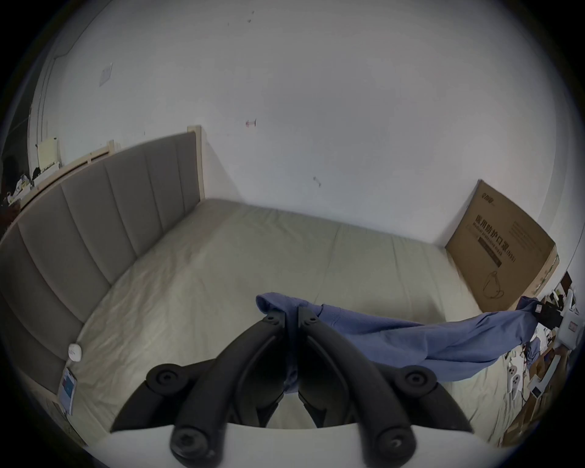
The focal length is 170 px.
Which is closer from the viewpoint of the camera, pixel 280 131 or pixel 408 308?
pixel 408 308

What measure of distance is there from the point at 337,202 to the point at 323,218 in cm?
10.4

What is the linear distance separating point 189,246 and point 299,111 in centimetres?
67.6

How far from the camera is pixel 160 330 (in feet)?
0.954

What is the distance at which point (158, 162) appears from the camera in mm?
466

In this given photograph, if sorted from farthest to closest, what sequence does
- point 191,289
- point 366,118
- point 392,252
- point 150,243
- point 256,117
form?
point 392,252 > point 256,117 > point 366,118 > point 150,243 > point 191,289

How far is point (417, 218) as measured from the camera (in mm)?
774

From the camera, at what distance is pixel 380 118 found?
555mm

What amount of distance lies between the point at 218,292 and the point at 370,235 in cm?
69.4

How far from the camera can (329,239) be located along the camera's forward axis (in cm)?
70.2

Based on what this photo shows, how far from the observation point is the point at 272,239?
0.648 m

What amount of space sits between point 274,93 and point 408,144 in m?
0.615

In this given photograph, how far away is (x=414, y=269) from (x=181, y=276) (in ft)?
2.836

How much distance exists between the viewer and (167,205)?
0.575 meters

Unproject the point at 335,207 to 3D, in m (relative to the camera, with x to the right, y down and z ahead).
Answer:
(0.207, -0.134, 0.822)

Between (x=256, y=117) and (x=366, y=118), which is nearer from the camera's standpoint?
(x=366, y=118)

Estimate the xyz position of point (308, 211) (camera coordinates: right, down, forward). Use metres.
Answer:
(0.076, -0.115, 0.858)

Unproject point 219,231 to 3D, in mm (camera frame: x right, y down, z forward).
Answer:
(-284, -12, 637)

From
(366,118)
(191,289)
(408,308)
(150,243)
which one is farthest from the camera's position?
(366,118)

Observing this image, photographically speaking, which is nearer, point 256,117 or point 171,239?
point 171,239

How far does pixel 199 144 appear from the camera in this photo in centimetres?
69.6

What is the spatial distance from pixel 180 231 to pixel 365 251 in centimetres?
75.2

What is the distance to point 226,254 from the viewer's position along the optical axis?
542mm
